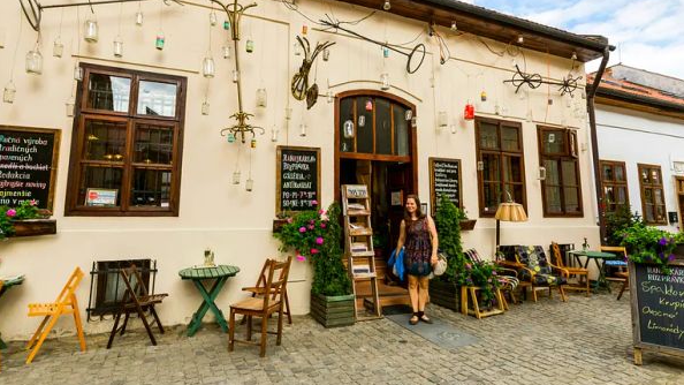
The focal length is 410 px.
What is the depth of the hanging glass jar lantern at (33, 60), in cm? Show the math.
Opposite edges: (35, 47), (35, 74)
Physical span ≈ 31.0 cm
Span in pixels = 74 − 47 = 27 px
Distance = focal length × physical span / span in pixels = 410 × 31.0 / 27 = 470.7 cm
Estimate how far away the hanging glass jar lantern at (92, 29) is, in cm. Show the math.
Opposite edges: (92, 19), (91, 42)
Physical span ≈ 26.6 cm
Span in pixels = √((92 − 91)² + (42 − 19)²) = 23 px
Distance = focal length × physical span / span in pixels = 410 × 26.6 / 23 = 474.2 cm
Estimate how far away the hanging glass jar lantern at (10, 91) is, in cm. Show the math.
Opposite edges: (11, 80), (7, 103)
Physical span ≈ 26.6 cm
Span in pixels = √((11 − 7)² + (103 − 80)²) = 23 px
Distance = focal length × physical span / span in pixels = 410 × 26.6 / 23 = 474.2 cm
